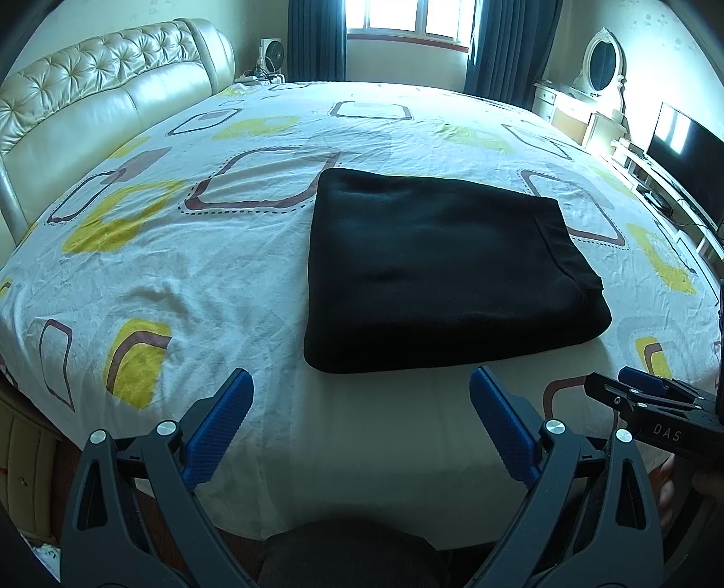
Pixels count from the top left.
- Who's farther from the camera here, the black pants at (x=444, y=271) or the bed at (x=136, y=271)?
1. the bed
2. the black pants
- 1. the bed
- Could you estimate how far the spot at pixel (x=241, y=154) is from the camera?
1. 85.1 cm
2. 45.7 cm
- 2. 45.7 cm
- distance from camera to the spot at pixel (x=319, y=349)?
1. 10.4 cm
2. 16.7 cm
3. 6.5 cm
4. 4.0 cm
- 2. 16.7 cm
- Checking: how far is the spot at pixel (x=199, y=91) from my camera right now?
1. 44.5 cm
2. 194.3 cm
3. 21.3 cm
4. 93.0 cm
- 4. 93.0 cm
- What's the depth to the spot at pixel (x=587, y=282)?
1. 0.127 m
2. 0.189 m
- 2. 0.189 m
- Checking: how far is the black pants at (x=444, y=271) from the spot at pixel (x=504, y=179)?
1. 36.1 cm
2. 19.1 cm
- 1. 36.1 cm
